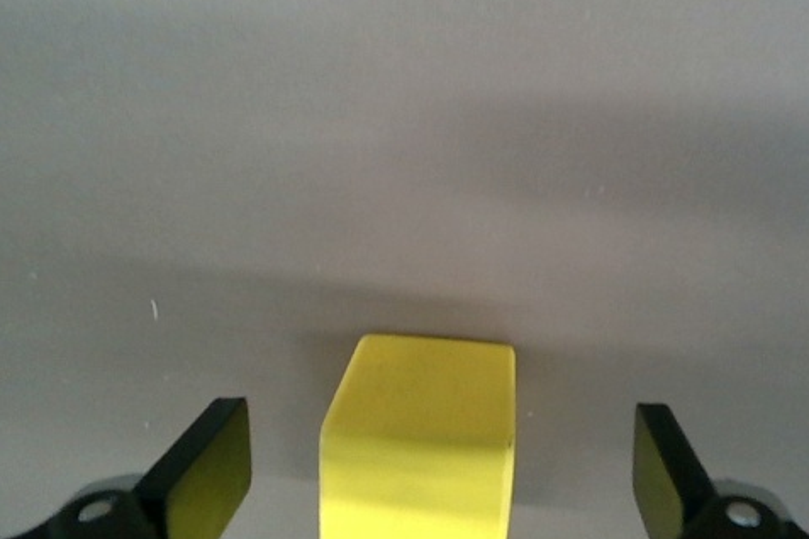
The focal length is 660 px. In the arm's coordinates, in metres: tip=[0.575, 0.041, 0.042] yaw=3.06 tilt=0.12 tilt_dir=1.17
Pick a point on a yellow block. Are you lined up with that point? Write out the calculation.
Yellow block: pixel (421, 460)
Spot straight below the gripper: (451, 393)
Offset right in the image ~ -0.006 m
Offset up in the image ~ -0.008 m
Image right, in the arm's axes = (cos(yaw), sin(yaw)) = (cos(3.06), sin(3.06)) = (-0.997, 0.082)
Image up, in the arm's axes = (-sin(yaw), cos(yaw)) = (-0.082, -0.997)
Move = offset right * image right + offset up * image up = -0.006 * (-0.997, 0.082) + (-0.008) * (-0.082, -0.997) = (0.007, 0.007) m
Goal = tip + move = (0.575, 0.041) + (0.007, 0.007) = (0.582, 0.048) m
Distance to move = sqrt(0.007**2 + 0.007**2) = 0.010 m
Lined up (within 0.02 m)? 0.010 < 0.02, so yes
